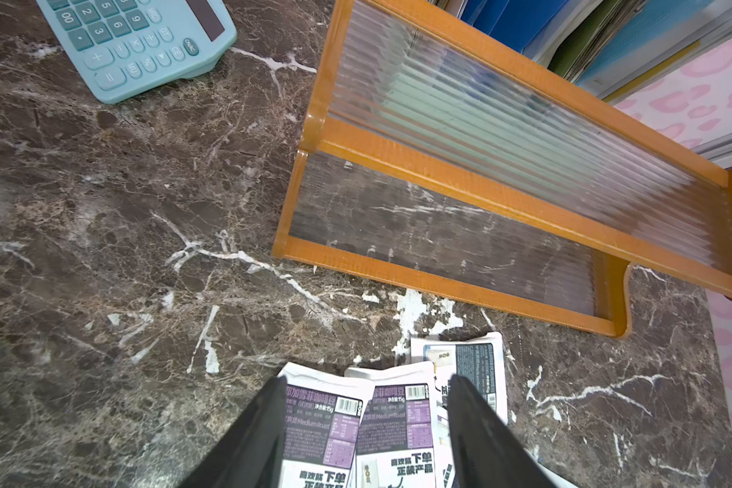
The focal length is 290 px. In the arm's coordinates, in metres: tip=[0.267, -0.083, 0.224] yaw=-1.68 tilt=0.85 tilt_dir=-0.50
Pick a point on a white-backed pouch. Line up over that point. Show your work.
White-backed pouch: at (397, 451)
Spot straight below the gripper: (283, 347)
Offset right in the picture ≈ 0.115 m
Offset up in the picture ≈ -0.092 m
Picture right, in the arm's axes = (cos(yaw), sin(yaw)) = (cos(-1.68), sin(-1.68)) = (-0.109, -0.994)
Picture up, in the arm's axes = (-sin(yaw), cos(yaw)) = (0.994, -0.109)
Move = offset right · picture right + offset up · picture up = 0.115 · (-0.109, -0.994) + (-0.092) · (0.994, -0.109) = (-0.104, -0.104) m
Goal = tip + move = (0.267, -0.083) + (-0.104, -0.104) = (0.163, -0.187) m
Distance to move = √((-0.104)² + (-0.104)²) = 0.147 m
Lined up before the move (within 0.02 m)? 0.147 ≥ 0.02, so no
